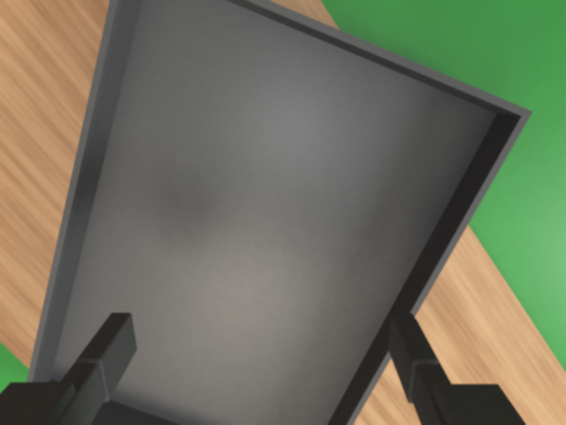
i need the depth for the spot at pixel 388,179
a) 0.54 m
b) 0.32 m
c) 0.11 m
d) 0.19 m
Answer:
d
how far between the spot at pixel 190,294 and the tray located at 258,211
a) 0.03 m
b) 0.06 m
Answer:
b
How far are the spot at pixel 388,179 and the spot at pixel 453,299 from each other?
a) 0.04 m
b) 0.14 m
c) 0.02 m
d) 0.08 m
Answer:
d
What is the depth value of the tray located at 258,211?
a) 0.33 m
b) 0.07 m
c) 0.11 m
d) 0.19 m
Answer:
d
Distance of the spot at pixel 328,160 relative to the spot at pixel 562,96?
a) 0.11 m
b) 0.05 m
c) 0.07 m
d) 0.17 m
Answer:
a
